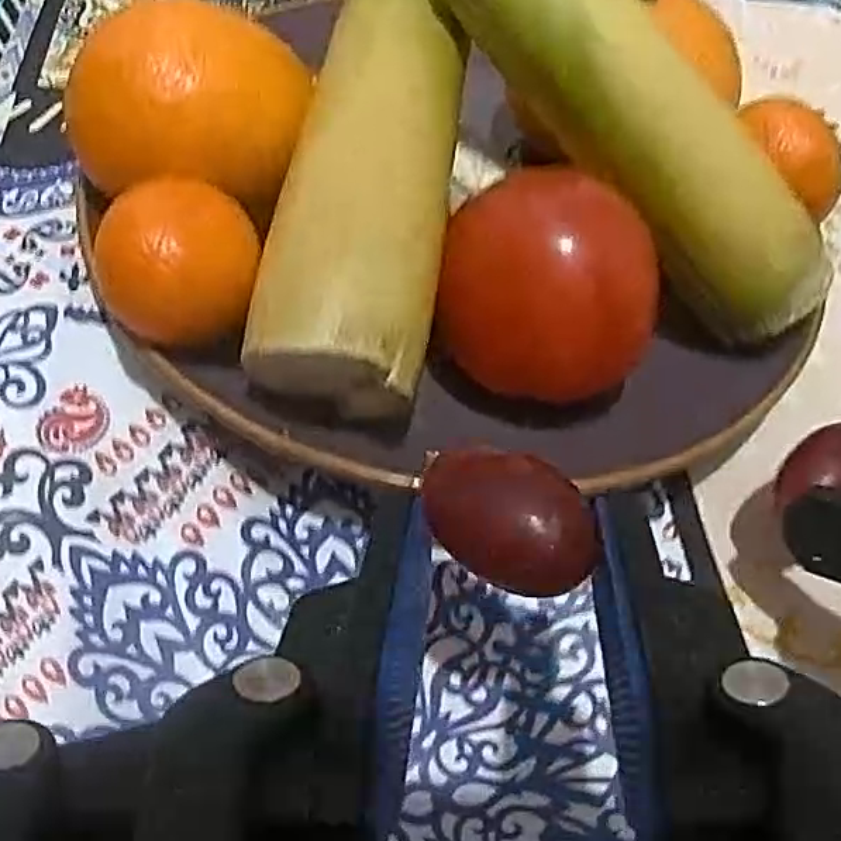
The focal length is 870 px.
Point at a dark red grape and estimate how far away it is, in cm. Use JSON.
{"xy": [510, 520], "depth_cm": 11.2}
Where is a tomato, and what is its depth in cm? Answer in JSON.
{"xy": [544, 283], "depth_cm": 16.3}
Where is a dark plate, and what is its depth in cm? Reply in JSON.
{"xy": [712, 424], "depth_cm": 17.6}
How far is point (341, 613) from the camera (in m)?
0.090
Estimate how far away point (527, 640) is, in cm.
16.6
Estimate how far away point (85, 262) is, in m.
0.177
